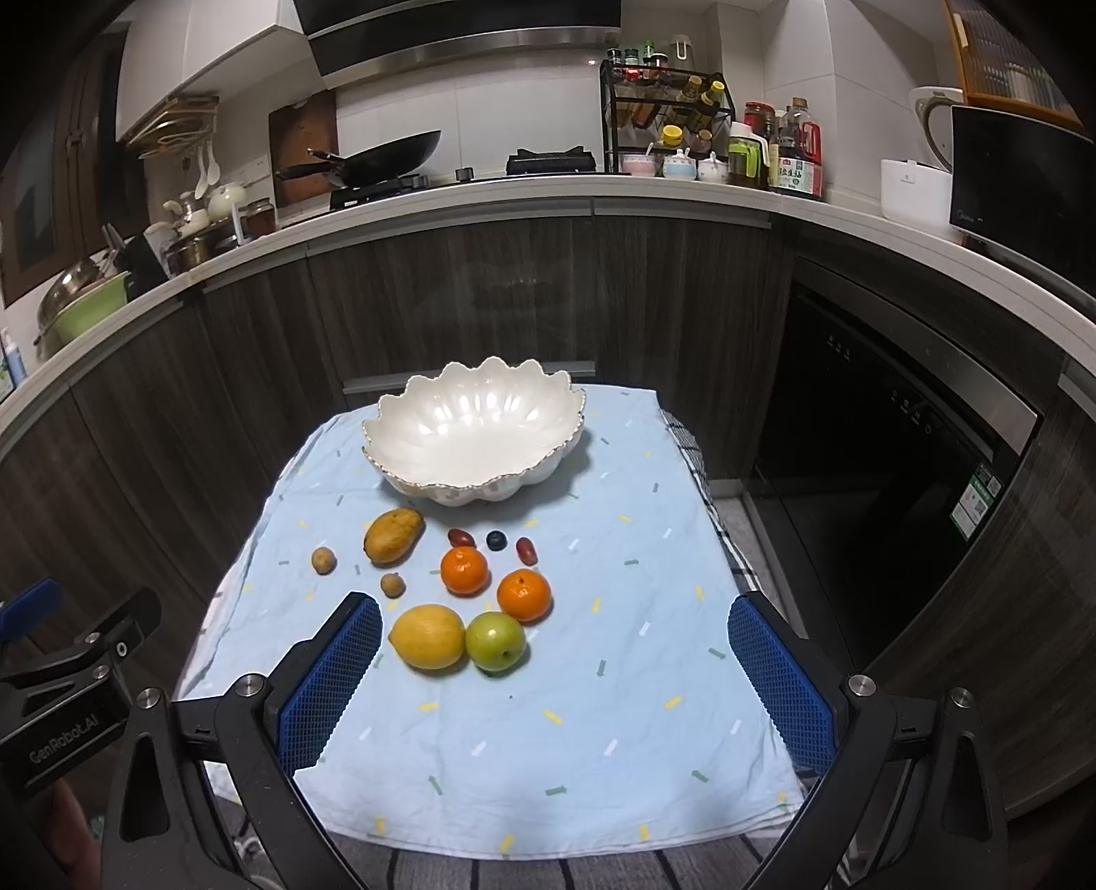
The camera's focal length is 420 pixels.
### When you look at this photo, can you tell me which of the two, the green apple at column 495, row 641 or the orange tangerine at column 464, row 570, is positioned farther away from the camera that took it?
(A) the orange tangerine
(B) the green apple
(A) the orange tangerine

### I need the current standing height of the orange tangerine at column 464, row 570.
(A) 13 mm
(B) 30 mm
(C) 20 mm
(B) 30 mm

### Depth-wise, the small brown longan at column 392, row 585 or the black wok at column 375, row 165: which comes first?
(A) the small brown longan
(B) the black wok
(A) the small brown longan

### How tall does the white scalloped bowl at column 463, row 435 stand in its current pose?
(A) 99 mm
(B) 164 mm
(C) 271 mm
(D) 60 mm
(D) 60 mm

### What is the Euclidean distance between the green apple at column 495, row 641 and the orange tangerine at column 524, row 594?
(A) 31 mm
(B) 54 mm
(B) 54 mm

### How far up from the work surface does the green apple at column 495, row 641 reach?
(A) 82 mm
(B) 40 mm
(B) 40 mm

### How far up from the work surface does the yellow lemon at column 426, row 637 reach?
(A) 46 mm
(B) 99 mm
(A) 46 mm

